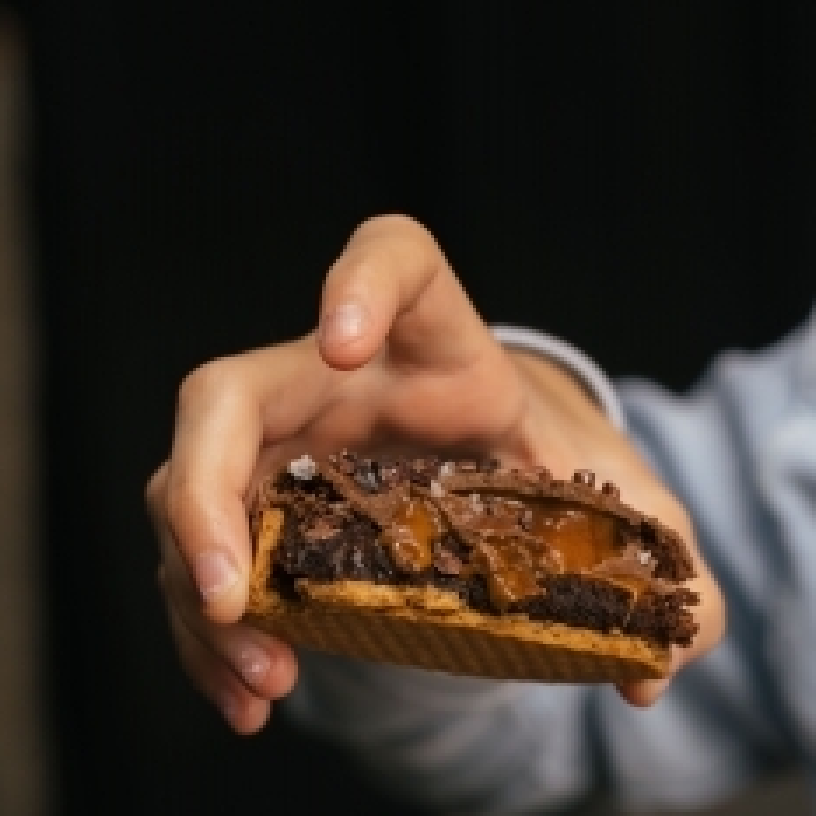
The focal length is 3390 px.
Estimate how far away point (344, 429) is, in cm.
81.1
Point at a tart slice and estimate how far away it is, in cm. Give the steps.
Pixel: (467, 569)
Edge pixels: (257, 541), (695, 600)
Size in the image = sqrt((695 - 257)^2 + (600 - 541)^2) = 442 px
True size ≈ 10.5 cm
Distance from the camera = focal length * true size / size in the image = 3390 * 10.5 / 442 = 80.5 cm
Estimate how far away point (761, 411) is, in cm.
117.9
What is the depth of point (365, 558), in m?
0.804
